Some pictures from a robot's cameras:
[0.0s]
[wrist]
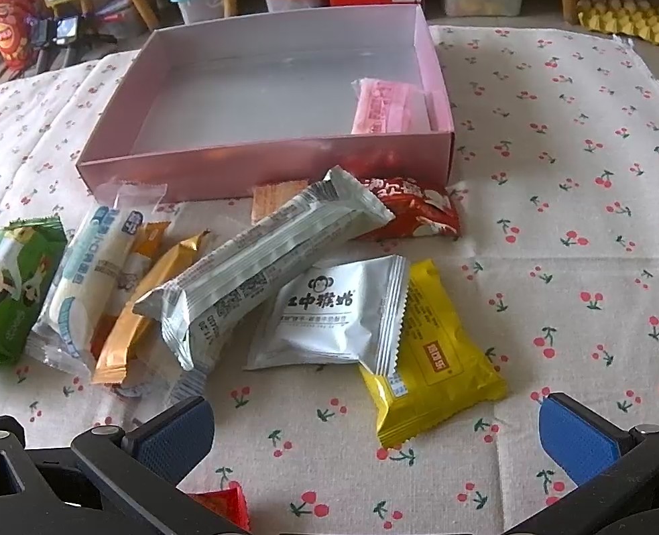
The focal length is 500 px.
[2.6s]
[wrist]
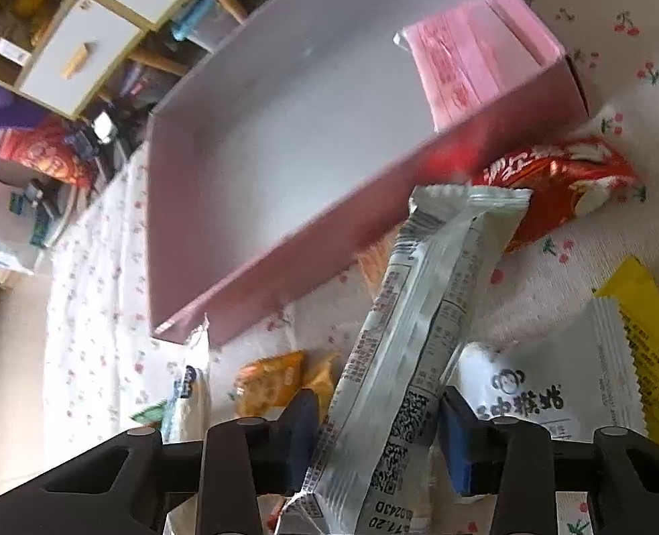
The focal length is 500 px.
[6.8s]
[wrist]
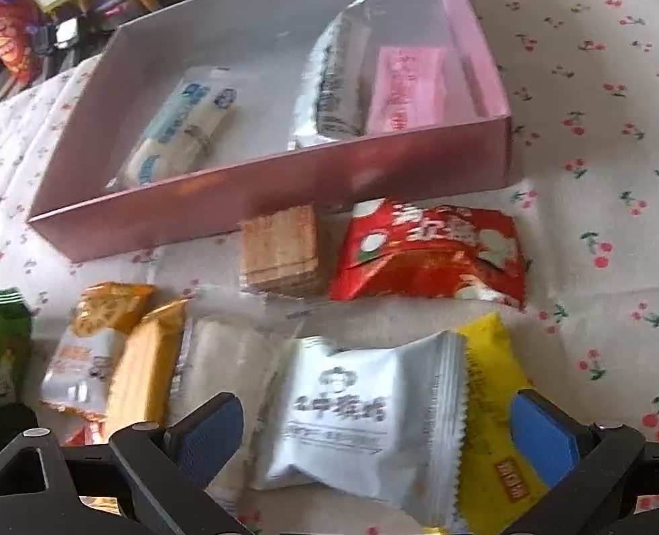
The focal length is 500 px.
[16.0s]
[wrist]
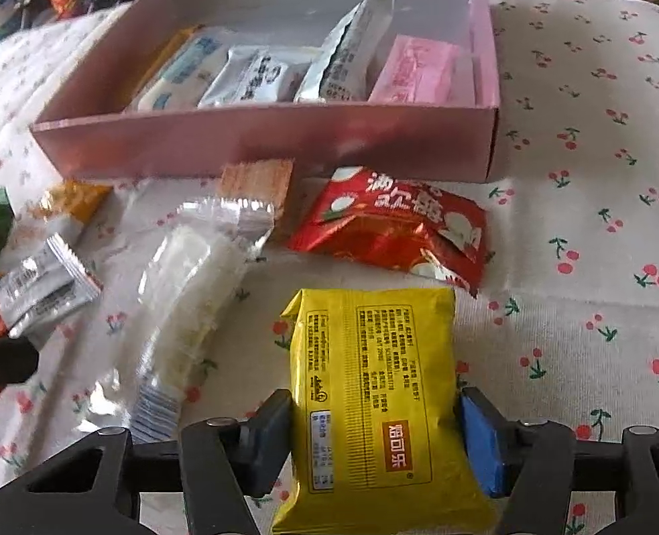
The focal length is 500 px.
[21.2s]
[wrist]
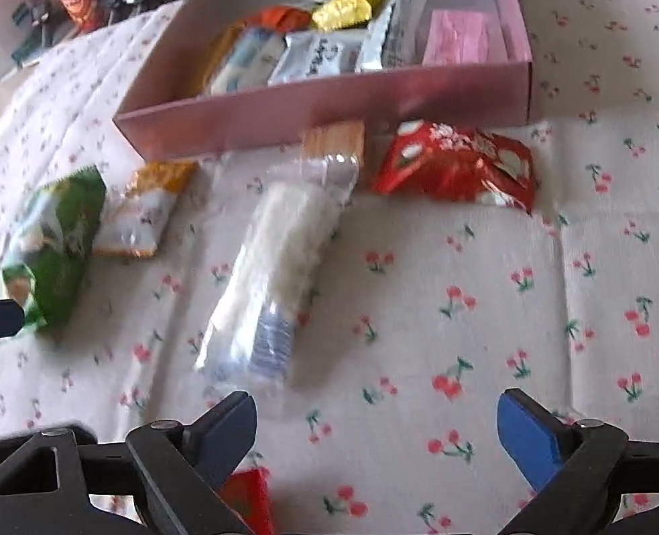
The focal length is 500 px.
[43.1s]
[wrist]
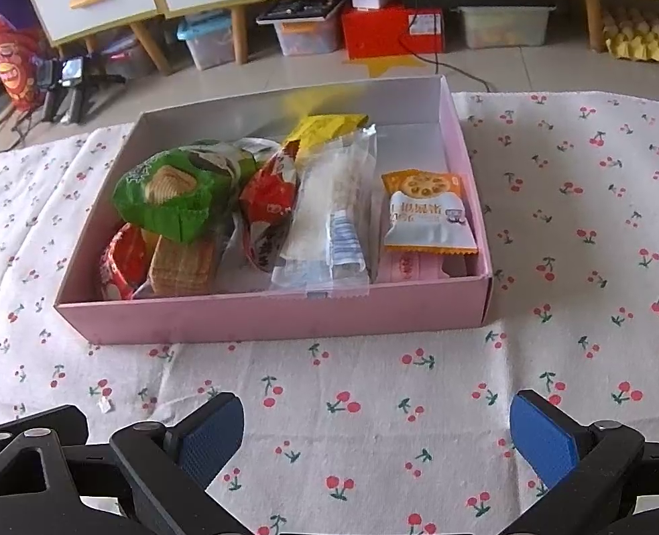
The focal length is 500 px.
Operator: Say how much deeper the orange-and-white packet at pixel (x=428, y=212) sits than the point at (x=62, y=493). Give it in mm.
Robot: 209mm
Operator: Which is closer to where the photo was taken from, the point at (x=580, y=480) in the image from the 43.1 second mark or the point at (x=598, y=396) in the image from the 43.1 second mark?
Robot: the point at (x=580, y=480) in the image from the 43.1 second mark
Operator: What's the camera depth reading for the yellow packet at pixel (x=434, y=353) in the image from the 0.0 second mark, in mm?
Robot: 224mm
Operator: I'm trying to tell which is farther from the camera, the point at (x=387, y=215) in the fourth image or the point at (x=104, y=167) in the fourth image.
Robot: the point at (x=104, y=167) in the fourth image
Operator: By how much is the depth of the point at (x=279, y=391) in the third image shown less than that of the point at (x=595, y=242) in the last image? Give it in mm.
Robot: 101mm
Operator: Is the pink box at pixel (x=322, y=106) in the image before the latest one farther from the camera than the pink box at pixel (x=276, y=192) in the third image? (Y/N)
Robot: Y
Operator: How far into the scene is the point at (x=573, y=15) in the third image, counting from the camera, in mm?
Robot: 278mm
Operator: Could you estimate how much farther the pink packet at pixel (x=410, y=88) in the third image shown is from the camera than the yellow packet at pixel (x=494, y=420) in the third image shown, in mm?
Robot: 85mm
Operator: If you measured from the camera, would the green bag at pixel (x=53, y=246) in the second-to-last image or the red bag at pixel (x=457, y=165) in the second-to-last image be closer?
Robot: the red bag
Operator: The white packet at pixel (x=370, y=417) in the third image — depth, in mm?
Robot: 153mm
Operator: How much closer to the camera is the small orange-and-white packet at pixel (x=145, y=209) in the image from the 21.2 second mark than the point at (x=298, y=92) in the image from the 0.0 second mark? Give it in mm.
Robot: 122mm
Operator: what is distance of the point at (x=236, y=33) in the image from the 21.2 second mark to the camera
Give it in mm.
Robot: 352mm
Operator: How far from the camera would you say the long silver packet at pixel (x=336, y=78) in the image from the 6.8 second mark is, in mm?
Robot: 244mm
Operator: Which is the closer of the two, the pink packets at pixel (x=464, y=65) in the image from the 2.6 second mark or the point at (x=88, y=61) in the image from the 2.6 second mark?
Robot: the pink packets at pixel (x=464, y=65) in the image from the 2.6 second mark
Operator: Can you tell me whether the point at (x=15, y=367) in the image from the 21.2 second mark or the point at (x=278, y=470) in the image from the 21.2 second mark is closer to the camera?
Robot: the point at (x=278, y=470) in the image from the 21.2 second mark
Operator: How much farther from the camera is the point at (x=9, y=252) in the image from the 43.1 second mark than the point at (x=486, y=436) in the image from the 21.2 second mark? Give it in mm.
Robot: 209mm
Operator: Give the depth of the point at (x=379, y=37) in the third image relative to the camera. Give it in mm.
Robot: 310mm
